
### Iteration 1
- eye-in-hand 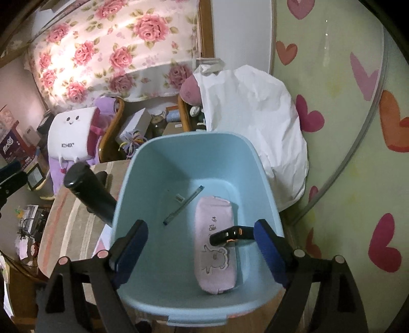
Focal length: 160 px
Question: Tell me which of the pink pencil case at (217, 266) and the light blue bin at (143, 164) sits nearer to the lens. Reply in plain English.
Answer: Of the pink pencil case at (217, 266) and the light blue bin at (143, 164), nearest the camera position is the pink pencil case.

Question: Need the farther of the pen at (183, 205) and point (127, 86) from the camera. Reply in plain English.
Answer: Seen from the camera, of the pen at (183, 205) and point (127, 86) the further one is point (127, 86).

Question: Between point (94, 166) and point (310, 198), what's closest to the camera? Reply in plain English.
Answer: From the camera's viewpoint, the closer of point (94, 166) and point (310, 198) is point (94, 166).

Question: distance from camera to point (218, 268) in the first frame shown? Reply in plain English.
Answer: Measured from the camera, point (218, 268) in the first frame shown is 26.7 cm away.


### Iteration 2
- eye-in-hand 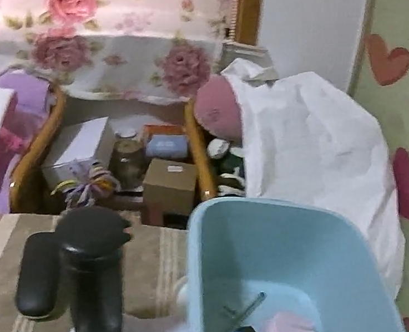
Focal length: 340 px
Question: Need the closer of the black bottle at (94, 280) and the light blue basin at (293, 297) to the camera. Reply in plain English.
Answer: Between the black bottle at (94, 280) and the light blue basin at (293, 297), the one more in the foreground is the black bottle.

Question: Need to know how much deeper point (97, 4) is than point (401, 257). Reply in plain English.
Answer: From the camera, point (97, 4) is more distant than point (401, 257) by 16.5 cm.

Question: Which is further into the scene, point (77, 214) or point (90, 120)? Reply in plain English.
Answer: As for point (77, 214) and point (90, 120), the farther away is point (90, 120).

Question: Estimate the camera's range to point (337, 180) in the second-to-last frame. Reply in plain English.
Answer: The z-distance from the camera to point (337, 180) in the second-to-last frame is 47.3 cm.

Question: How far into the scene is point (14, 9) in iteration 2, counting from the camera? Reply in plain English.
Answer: The camera sees point (14, 9) in iteration 2 at a depth of 88.9 cm.

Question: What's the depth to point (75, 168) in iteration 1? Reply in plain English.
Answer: Seen from the camera, point (75, 168) in iteration 1 lies at a depth of 23.4 cm.

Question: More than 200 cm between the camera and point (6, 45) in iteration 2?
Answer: No.

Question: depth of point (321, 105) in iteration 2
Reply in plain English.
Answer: Point (321, 105) in iteration 2 sits 89.0 cm from the camera.

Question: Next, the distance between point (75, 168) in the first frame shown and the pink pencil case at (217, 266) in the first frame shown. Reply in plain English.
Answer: A string stretched from point (75, 168) in the first frame shown to the pink pencil case at (217, 266) in the first frame shown would measure 33.6 cm.

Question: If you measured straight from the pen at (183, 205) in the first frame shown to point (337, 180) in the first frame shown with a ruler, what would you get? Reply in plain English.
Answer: The distance of the pen at (183, 205) in the first frame shown from point (337, 180) in the first frame shown is about 61.8 cm.

